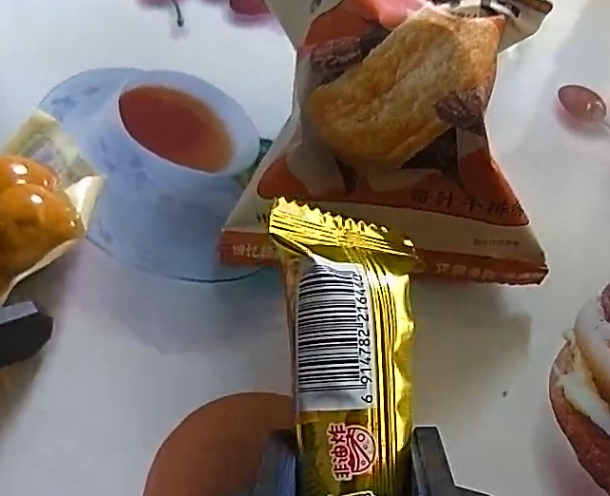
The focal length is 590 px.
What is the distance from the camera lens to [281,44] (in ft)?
0.672

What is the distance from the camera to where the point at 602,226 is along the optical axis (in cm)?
16.8

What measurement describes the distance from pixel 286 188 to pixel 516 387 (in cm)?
8.0

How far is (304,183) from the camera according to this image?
0.482 ft

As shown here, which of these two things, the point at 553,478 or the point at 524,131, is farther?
the point at 524,131

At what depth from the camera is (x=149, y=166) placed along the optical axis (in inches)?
7.11

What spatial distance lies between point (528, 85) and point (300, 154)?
4.04 inches

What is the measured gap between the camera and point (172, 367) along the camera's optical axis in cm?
15.0

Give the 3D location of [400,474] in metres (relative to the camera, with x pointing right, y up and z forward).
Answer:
(0.018, -0.044, 0.106)

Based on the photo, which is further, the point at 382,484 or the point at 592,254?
the point at 592,254

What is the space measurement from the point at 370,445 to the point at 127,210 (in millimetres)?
106

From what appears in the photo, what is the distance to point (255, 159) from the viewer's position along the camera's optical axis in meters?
0.181

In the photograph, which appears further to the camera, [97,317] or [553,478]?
[97,317]

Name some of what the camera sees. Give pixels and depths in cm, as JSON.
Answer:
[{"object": "gold snack bar", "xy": [357, 485], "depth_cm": 10.3}, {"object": "orange-and-white snack bag", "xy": [400, 124], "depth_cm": 13.6}]

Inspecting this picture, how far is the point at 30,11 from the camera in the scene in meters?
0.222

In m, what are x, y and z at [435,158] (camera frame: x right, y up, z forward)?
(0.031, 0.022, 0.136)

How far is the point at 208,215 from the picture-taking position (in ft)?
0.563

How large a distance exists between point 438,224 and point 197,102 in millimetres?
95
